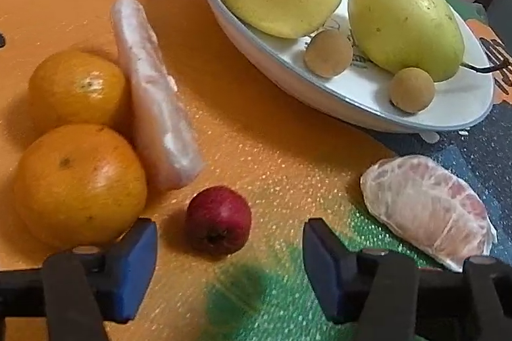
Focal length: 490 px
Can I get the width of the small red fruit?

About 0.9 inches.

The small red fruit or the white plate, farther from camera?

The white plate.

